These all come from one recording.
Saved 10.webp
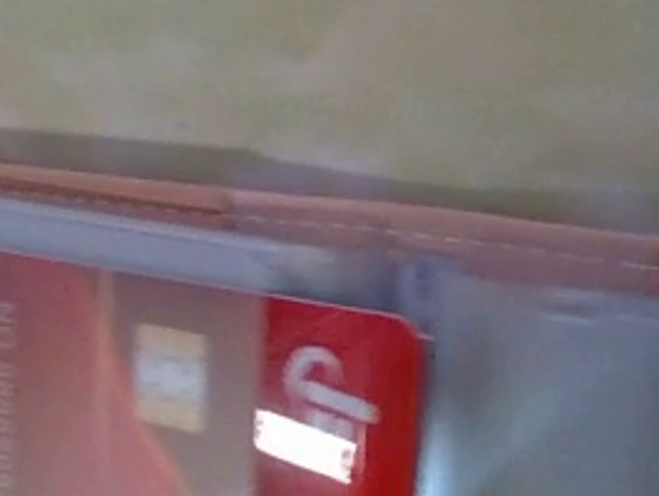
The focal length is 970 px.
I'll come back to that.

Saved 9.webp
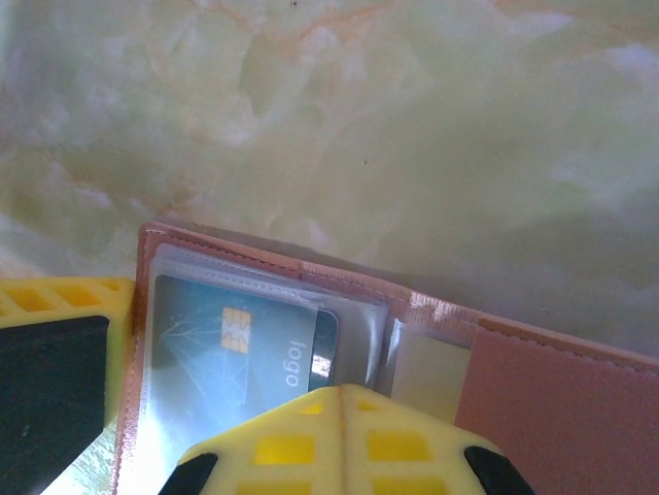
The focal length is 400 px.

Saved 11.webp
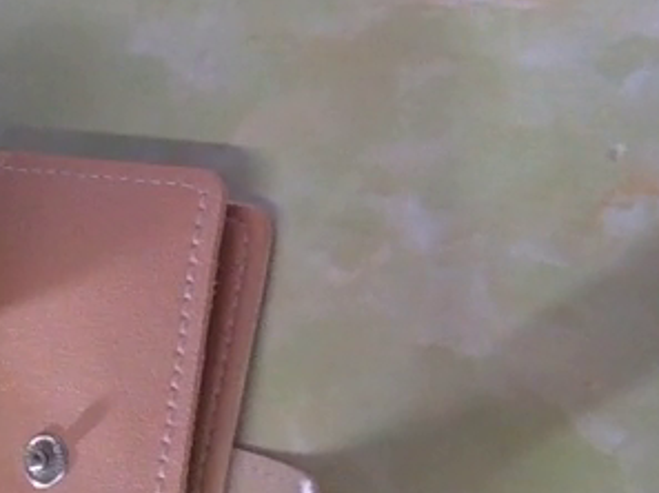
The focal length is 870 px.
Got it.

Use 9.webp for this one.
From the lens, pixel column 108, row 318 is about four inches away.
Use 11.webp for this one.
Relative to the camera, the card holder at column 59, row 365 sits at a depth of six inches.
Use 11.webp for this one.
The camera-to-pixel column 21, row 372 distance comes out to six inches.
